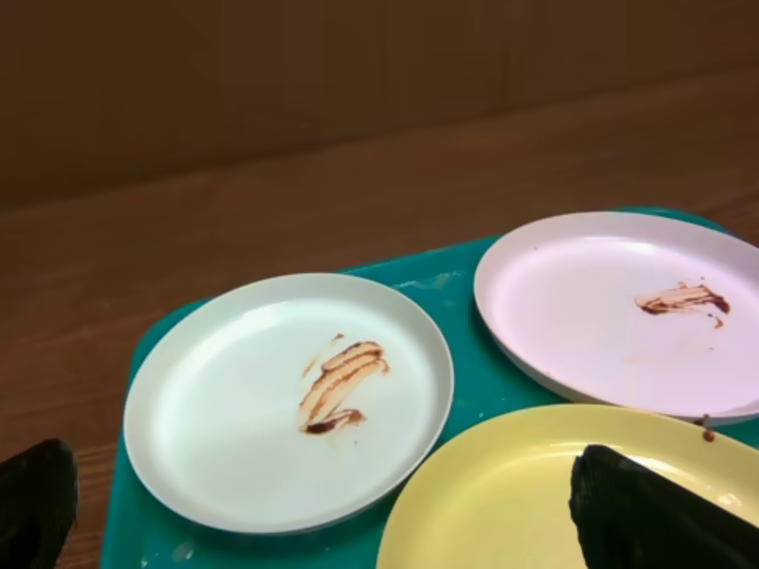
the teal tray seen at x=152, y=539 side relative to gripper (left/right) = left
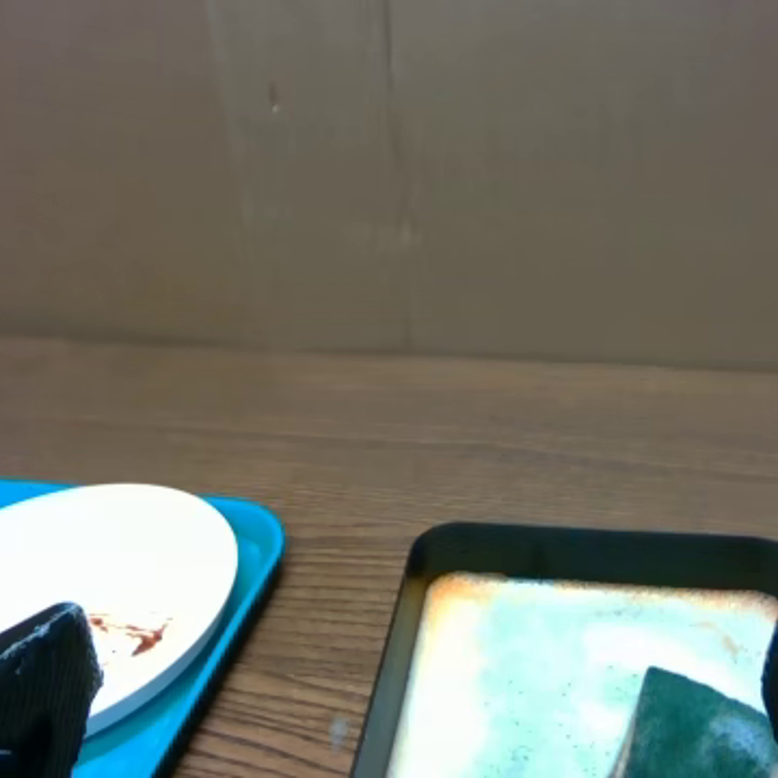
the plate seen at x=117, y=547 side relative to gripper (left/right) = left
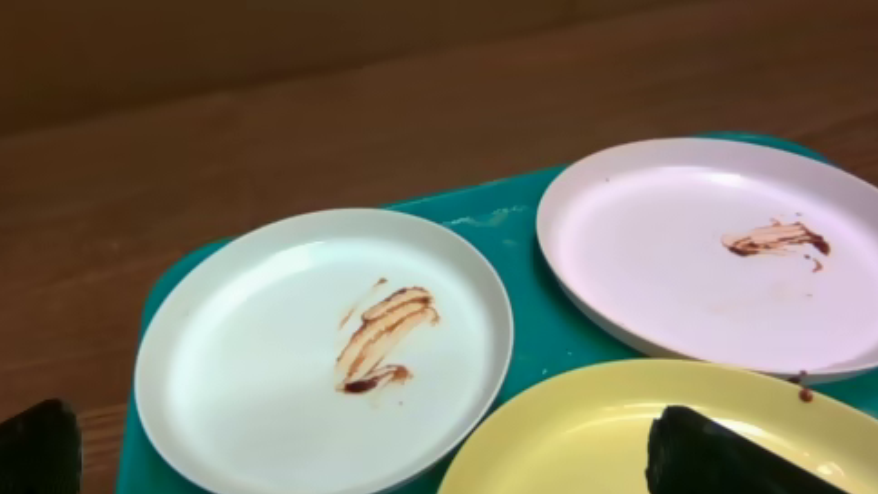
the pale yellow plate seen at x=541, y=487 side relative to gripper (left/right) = right
